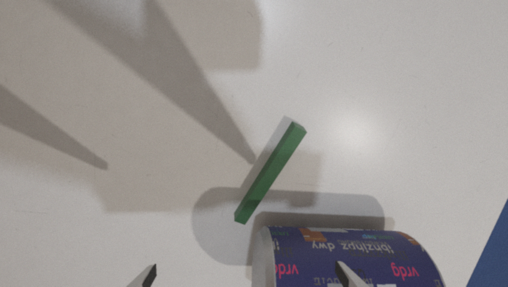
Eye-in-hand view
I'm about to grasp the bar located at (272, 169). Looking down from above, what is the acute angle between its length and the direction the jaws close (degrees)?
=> ~62 deg
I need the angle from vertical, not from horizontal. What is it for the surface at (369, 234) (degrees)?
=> ~22 deg
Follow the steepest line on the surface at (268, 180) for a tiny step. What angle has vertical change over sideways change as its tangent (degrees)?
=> ~0 deg
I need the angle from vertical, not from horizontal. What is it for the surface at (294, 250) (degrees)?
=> ~8 deg
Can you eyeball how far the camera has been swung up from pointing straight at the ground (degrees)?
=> ~26 deg
